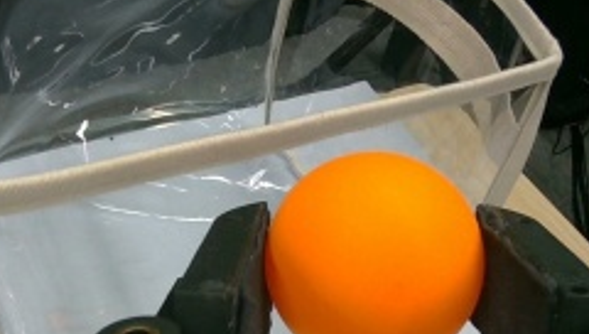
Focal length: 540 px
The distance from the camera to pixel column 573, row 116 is 154.5 cm.
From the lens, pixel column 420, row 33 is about 31.7 cm away.
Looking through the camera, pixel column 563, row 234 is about 45.3 cm away.
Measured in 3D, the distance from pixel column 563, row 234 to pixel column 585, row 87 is 126.9 cm.
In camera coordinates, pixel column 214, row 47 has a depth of 35.7 cm.
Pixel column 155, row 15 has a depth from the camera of 30.6 cm.
